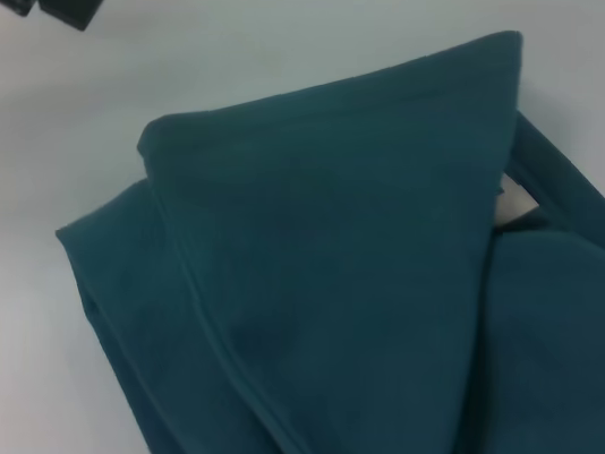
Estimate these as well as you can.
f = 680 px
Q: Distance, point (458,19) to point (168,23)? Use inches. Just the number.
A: 6.6
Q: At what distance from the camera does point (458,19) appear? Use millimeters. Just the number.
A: 406
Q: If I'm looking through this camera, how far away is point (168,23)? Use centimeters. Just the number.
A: 38.8
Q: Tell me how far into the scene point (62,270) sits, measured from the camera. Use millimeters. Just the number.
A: 294
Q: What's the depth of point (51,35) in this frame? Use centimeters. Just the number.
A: 37.6
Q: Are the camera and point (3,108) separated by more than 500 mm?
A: no
